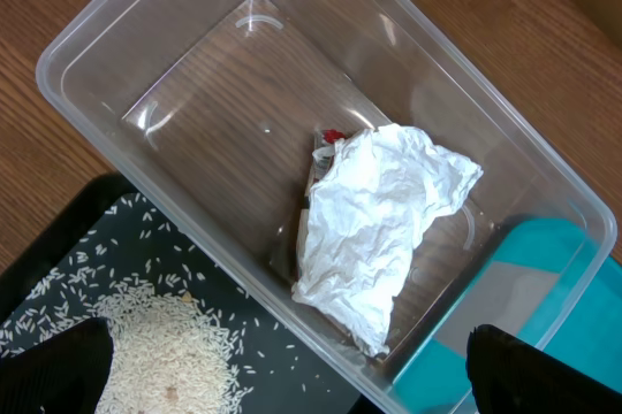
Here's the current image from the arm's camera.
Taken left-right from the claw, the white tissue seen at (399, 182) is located 3 in right.
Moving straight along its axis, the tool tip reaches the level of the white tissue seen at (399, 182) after 7 in.
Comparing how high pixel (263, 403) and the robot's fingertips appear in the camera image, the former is lower.
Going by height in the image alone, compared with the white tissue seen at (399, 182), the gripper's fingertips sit lower.
